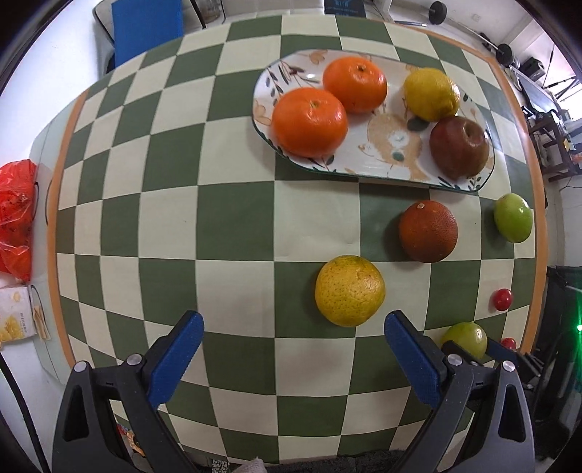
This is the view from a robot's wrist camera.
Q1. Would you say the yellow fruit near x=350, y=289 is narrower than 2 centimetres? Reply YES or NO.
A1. NO.

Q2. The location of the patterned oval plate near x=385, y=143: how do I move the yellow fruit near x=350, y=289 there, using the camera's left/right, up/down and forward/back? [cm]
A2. 5.0 centimetres to the right, 12.9 centimetres up, 3.9 centimetres forward.

